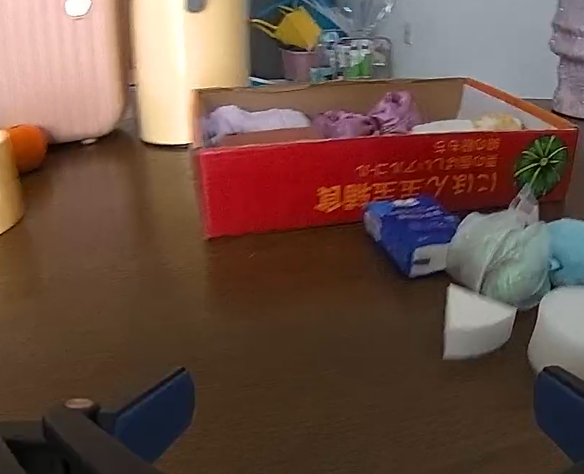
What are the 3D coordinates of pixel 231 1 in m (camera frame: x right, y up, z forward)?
(-0.075, 0.267, 0.570)

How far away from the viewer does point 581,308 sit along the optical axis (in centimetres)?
25.1

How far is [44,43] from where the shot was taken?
564 millimetres

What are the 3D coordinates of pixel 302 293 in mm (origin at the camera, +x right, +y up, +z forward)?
(7, -36, 336)

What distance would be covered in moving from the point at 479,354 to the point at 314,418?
0.097 m

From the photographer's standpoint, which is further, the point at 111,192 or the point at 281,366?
the point at 111,192

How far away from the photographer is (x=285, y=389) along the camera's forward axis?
0.261 metres

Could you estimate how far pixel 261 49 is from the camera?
121.00 inches

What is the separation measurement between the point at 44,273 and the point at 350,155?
244 mm

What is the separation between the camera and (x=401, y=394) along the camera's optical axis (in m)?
0.252

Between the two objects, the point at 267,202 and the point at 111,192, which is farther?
the point at 111,192

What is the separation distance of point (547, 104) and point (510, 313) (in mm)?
671

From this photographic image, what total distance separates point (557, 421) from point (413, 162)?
1.028 ft

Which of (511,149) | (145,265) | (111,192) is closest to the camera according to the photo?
(145,265)

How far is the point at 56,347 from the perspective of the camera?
29.4cm

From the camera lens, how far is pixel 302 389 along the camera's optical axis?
0.260 metres

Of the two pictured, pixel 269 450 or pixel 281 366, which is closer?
pixel 269 450

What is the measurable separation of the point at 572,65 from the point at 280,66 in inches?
99.54

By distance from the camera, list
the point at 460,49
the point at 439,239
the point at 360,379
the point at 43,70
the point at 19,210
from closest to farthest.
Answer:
the point at 360,379 < the point at 439,239 < the point at 19,210 < the point at 43,70 < the point at 460,49

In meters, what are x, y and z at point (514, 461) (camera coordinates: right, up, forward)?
(0.095, -0.100, 0.206)

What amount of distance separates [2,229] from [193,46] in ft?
0.933

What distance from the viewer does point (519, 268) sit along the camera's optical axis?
29.3 cm

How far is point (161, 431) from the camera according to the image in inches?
4.38
